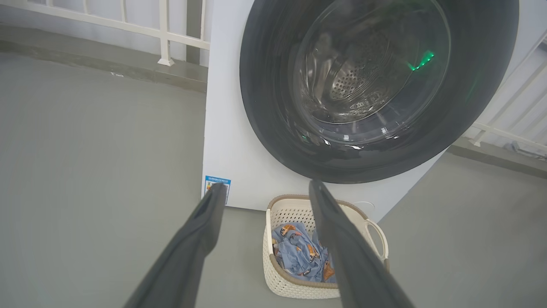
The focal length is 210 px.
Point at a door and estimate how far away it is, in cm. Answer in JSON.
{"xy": [273, 128], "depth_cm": 42.3}
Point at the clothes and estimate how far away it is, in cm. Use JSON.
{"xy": [297, 253], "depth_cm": 49.0}
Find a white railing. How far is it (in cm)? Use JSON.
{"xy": [164, 34], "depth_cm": 102.2}
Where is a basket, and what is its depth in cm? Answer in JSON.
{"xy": [281, 282], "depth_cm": 42.4}
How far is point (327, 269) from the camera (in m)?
0.489
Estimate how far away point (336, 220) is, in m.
0.084
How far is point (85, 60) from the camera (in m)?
1.000
